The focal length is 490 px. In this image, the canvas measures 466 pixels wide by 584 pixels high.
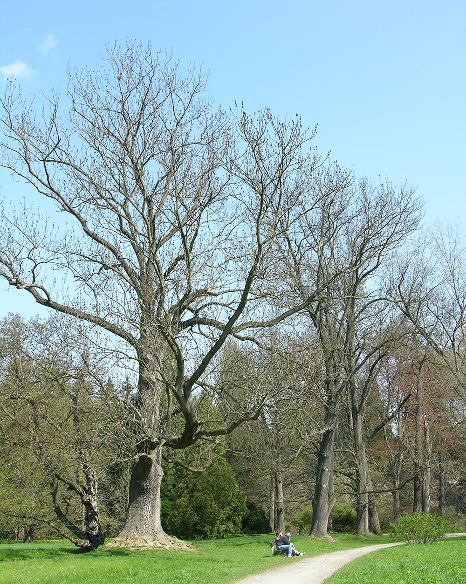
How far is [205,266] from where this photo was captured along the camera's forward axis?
12.1 meters

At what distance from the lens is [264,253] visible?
1084 cm

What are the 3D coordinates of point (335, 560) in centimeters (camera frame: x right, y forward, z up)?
(268, 1291, -704)

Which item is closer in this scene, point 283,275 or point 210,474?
point 283,275

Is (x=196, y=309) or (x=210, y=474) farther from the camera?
(x=210, y=474)

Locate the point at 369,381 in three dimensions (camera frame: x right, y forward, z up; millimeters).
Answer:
(6395, 23125, -4219)

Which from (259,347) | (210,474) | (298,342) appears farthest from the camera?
(210,474)

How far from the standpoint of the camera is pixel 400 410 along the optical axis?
27.0 meters

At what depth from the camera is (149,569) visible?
33.8 feet

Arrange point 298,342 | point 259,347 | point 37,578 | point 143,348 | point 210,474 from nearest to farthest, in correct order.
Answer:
1. point 37,578
2. point 143,348
3. point 259,347
4. point 298,342
5. point 210,474

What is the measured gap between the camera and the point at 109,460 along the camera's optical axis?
13.5 metres

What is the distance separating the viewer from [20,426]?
13570 mm

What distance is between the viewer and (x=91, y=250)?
42.9 feet

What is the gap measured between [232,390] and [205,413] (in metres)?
2.33

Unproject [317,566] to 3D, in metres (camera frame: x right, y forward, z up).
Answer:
(2.01, 11.73, -6.53)

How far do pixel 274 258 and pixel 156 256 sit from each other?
113 inches

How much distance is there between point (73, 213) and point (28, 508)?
33.0 feet

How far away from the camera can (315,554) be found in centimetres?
1509

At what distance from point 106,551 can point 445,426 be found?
21706mm

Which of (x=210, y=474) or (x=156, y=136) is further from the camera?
(x=210, y=474)

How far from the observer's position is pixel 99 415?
40.9 feet

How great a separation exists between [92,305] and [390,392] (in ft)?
67.4

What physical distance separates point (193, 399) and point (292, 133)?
6981 mm
